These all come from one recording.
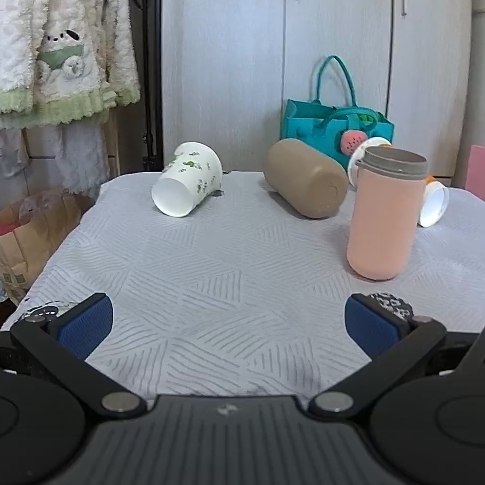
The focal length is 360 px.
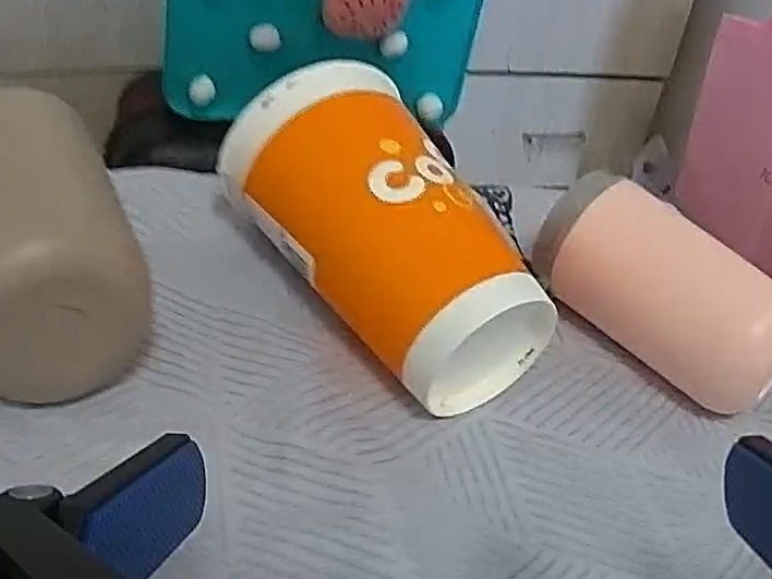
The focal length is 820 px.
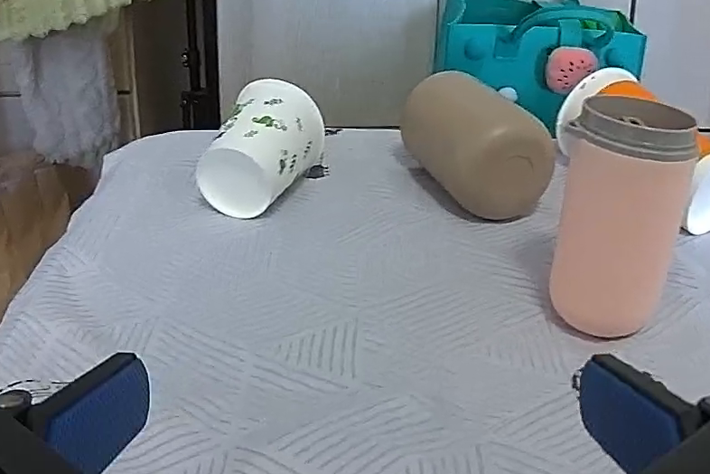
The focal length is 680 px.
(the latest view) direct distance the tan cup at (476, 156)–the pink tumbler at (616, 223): 12.6 centimeters
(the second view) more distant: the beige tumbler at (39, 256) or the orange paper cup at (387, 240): The orange paper cup
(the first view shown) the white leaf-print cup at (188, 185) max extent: 9.8 centimeters
